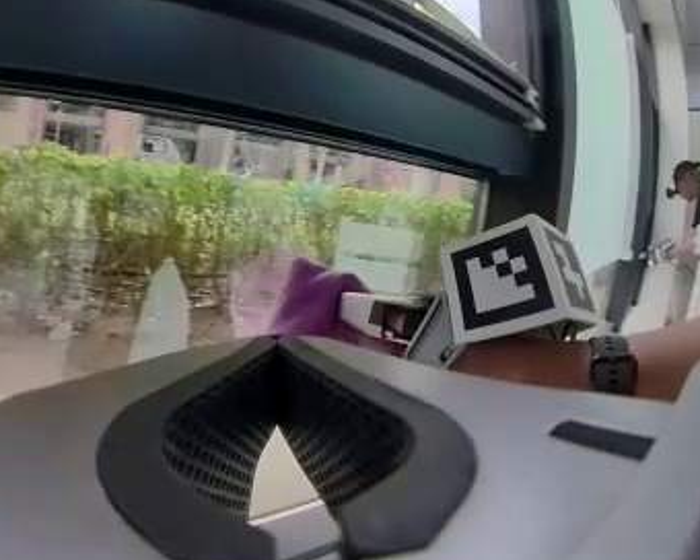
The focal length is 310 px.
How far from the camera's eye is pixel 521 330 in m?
0.177

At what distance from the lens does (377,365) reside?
99mm

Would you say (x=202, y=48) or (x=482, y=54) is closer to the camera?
(x=202, y=48)

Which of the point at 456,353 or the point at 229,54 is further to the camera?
the point at 456,353

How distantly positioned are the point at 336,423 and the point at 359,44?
0.785 ft

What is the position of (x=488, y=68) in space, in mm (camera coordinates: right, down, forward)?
(166, -218, 289)

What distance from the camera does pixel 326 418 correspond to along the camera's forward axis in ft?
0.310

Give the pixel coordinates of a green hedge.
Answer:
(132, 208)

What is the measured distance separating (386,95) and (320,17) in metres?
0.091

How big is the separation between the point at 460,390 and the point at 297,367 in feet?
0.158

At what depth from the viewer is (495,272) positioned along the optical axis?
192 millimetres

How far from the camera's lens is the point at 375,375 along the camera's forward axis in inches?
3.62

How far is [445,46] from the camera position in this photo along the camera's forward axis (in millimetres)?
237

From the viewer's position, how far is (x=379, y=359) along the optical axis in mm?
104

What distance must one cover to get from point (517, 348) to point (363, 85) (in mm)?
216

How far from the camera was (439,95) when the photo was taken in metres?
0.271

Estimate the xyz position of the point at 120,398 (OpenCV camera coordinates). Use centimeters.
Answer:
(-5.4, 3.3, 6.5)

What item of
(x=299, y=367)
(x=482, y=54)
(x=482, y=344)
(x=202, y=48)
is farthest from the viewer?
(x=482, y=54)
